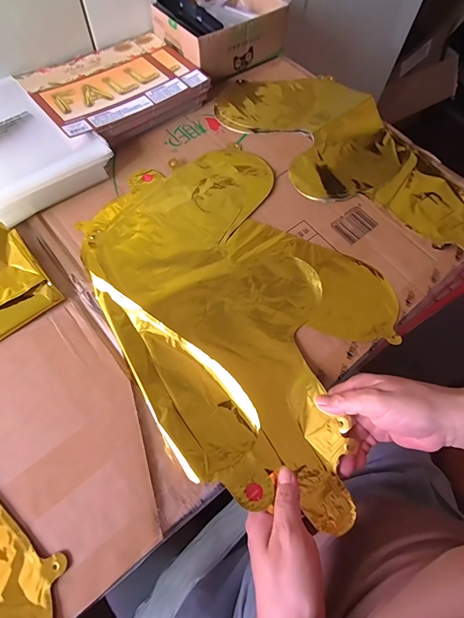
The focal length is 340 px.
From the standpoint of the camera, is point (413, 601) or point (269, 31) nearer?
point (413, 601)

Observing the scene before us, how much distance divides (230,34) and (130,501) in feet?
2.081

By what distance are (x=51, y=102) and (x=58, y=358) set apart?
1.198 ft

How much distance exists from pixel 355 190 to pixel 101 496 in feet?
1.535

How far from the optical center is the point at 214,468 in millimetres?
306

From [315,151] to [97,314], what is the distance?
37.9cm

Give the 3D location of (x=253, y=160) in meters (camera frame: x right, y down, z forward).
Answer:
(0.030, -0.211, 0.486)

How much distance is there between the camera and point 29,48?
0.510 meters

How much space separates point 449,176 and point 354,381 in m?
0.377

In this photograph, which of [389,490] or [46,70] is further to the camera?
[46,70]

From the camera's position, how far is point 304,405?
34.3 centimetres

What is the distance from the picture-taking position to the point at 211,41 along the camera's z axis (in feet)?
1.664

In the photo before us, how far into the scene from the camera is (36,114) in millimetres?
471

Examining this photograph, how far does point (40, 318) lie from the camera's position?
36.9cm

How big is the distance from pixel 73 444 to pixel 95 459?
0.084ft

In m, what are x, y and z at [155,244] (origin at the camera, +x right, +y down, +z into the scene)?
(-0.093, -0.078, 0.414)

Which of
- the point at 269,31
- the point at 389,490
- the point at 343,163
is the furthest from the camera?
the point at 269,31

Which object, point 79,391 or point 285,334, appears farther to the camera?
point 285,334

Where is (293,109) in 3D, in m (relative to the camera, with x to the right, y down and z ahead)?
(0.098, -0.319, 0.544)

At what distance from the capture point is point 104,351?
0.361 m

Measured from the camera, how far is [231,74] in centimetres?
57.4

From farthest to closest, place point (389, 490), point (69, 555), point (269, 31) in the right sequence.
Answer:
point (269, 31)
point (389, 490)
point (69, 555)

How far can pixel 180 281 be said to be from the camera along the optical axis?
390mm
